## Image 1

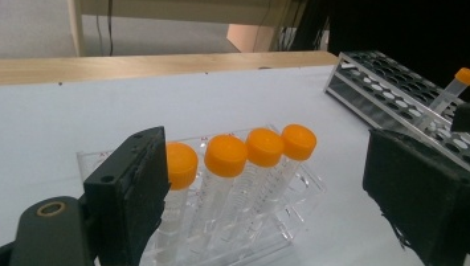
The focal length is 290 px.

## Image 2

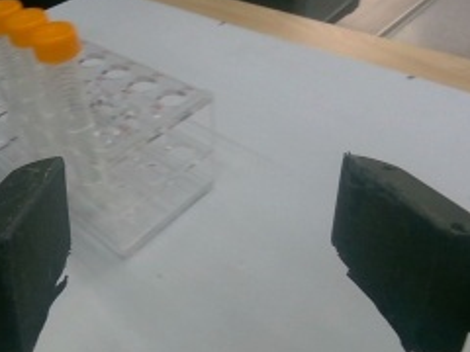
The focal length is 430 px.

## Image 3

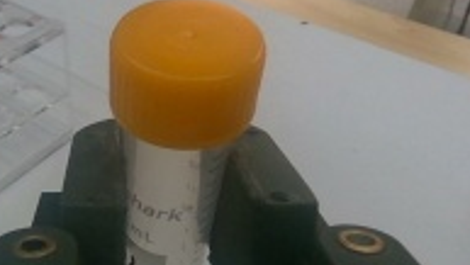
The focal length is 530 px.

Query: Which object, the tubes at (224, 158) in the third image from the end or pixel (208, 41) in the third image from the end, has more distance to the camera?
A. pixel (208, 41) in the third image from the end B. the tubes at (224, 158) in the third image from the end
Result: A.
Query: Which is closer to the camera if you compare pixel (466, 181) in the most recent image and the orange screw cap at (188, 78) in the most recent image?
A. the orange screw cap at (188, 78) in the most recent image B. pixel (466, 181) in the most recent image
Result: A.
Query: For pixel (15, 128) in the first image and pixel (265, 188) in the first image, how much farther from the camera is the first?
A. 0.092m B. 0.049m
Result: A.
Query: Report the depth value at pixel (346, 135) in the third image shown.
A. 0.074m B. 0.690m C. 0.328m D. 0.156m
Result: C.
